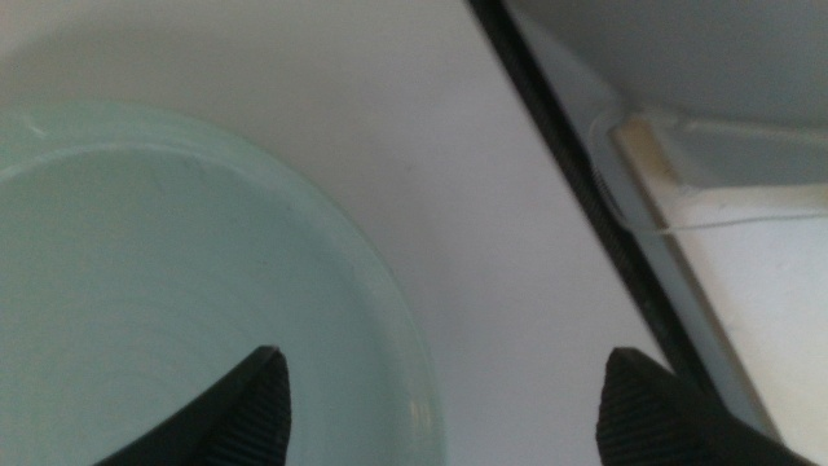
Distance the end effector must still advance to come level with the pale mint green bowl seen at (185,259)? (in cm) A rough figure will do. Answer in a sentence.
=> The approach-axis offset between the TCP and the pale mint green bowl seen at (185,259) is 5 centimetres.
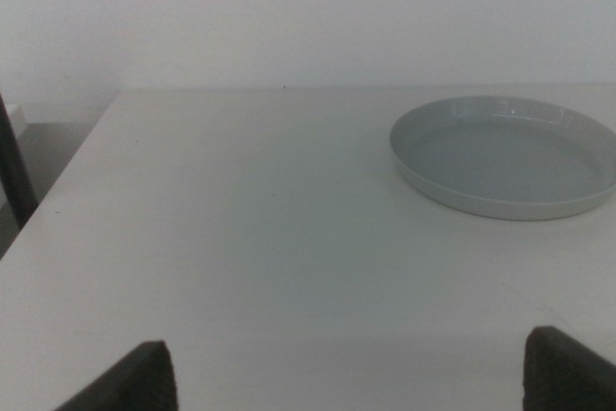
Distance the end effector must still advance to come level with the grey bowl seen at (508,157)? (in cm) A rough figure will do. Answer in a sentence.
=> The approach-axis offset between the TCP and the grey bowl seen at (508,157) is 37 centimetres.
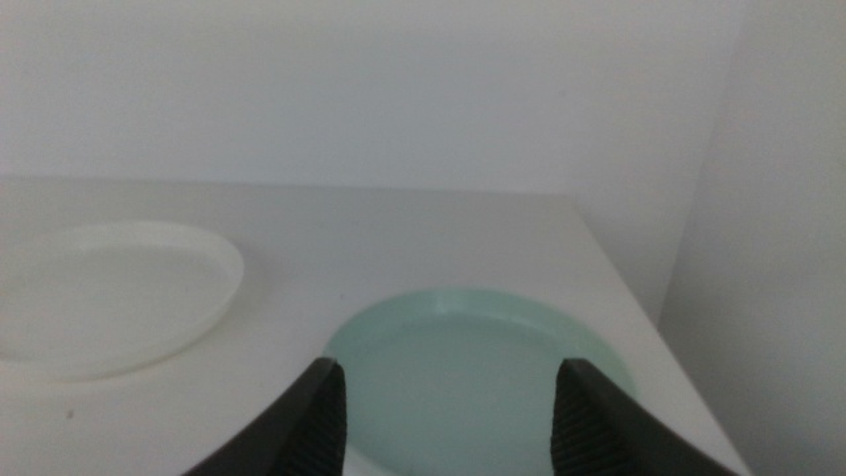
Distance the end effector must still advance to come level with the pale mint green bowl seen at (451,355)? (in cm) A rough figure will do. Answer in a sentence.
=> The approach-axis offset between the TCP and the pale mint green bowl seen at (451,355) is 24 centimetres.
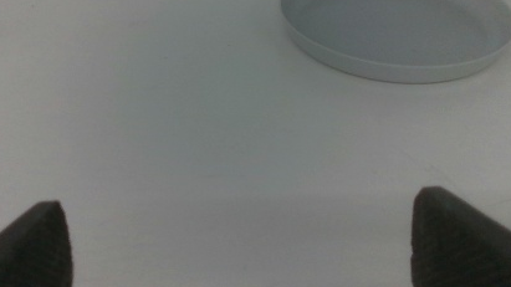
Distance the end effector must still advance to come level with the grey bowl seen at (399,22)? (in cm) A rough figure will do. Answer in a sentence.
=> The approach-axis offset between the TCP and the grey bowl seen at (399,22) is 37 centimetres.
